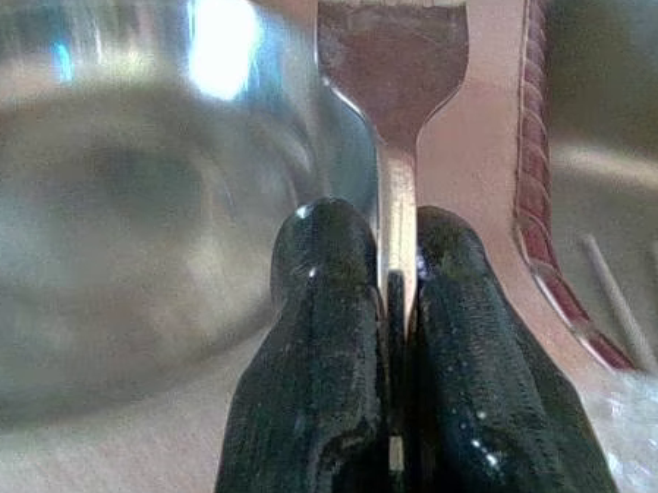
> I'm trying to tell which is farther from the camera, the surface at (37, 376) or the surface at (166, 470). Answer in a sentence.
Given the surface at (37, 376) and the surface at (166, 470), the farther one from the lens is the surface at (37, 376).
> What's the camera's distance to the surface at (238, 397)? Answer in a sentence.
From where the picture was taken, the surface at (238, 397) is about 2.6 inches away.
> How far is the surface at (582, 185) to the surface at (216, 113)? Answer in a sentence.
The surface at (582, 185) and the surface at (216, 113) sit about 12.6 inches from each other.
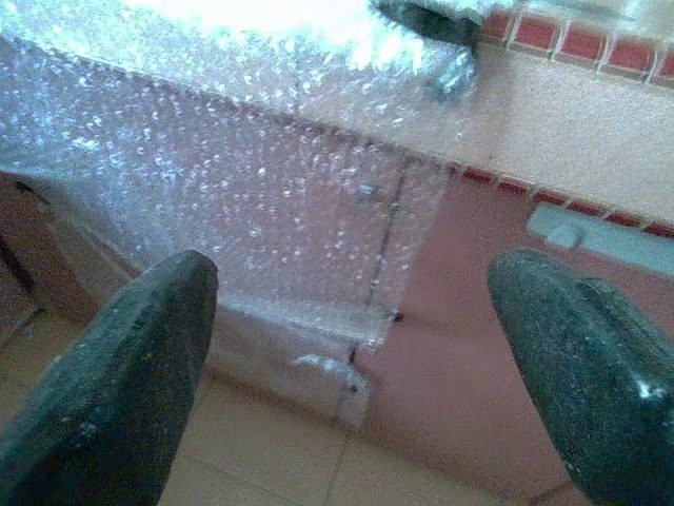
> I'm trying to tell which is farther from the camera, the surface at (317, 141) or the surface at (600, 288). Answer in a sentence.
Given the surface at (317, 141) and the surface at (600, 288), the farther one from the lens is the surface at (317, 141).
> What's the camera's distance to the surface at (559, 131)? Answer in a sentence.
From where the picture was taken, the surface at (559, 131) is about 7.9 inches away.
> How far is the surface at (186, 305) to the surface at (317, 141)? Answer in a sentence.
The surface at (186, 305) and the surface at (317, 141) sit about 6.7 inches from each other.
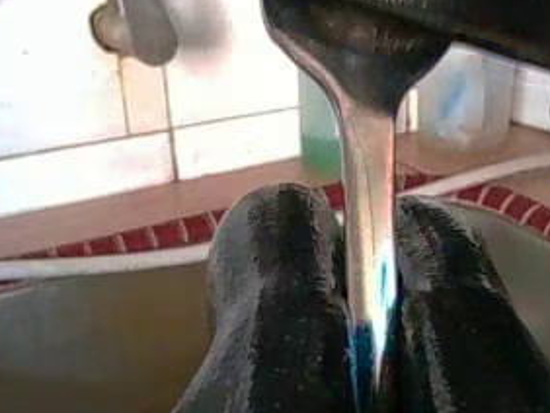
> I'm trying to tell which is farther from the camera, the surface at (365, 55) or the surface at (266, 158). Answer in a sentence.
Given the surface at (365, 55) and the surface at (266, 158), the farther one from the lens is the surface at (266, 158).
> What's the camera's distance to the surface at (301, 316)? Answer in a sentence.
From where the picture was taken, the surface at (301, 316) is about 2.8 inches away.
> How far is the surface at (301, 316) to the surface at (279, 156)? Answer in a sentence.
The surface at (301, 316) and the surface at (279, 156) sit about 20.7 inches from each other.
